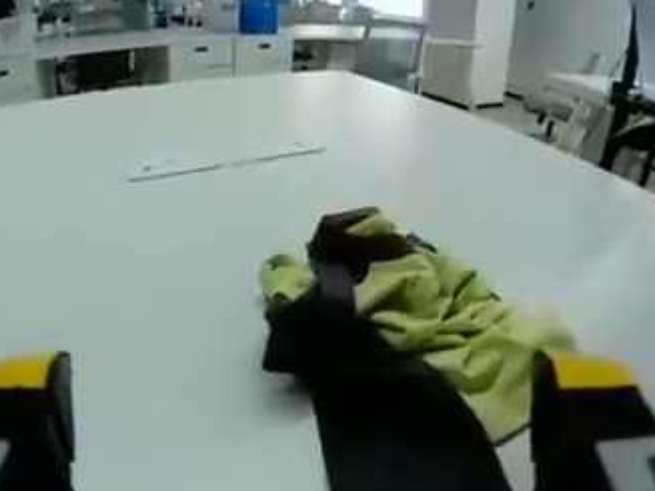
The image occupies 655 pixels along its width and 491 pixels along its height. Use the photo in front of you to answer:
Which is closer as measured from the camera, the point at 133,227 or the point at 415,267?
the point at 415,267

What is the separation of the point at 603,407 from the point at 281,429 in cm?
19.3

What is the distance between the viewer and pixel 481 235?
44.4 cm

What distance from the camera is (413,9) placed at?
15.357 ft

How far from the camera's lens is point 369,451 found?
22.2cm

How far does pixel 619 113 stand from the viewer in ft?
2.498

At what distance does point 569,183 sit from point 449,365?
49.5 cm

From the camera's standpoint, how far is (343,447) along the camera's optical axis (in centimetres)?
22.4

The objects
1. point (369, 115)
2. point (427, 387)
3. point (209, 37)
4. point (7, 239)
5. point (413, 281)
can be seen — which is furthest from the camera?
point (209, 37)

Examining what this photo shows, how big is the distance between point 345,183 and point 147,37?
2.389m

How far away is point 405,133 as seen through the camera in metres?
0.752

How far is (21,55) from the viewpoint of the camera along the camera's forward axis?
1.701m

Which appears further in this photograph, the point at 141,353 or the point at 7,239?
the point at 7,239

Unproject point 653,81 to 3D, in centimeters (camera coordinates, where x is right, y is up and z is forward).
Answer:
(65.1, 28.6, 60.0)

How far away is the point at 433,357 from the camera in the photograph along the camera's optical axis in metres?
0.257

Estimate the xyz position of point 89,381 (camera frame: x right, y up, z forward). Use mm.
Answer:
(-154, -96, 240)

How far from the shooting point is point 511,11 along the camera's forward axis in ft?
12.054

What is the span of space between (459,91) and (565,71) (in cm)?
149.8

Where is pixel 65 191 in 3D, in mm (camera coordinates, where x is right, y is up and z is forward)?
(-334, 60, 464)

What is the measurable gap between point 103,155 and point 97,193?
0.474 ft

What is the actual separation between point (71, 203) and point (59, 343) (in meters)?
0.245

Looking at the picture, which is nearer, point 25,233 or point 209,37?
point 25,233

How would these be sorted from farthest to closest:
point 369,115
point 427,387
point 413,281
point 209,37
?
point 209,37
point 369,115
point 413,281
point 427,387
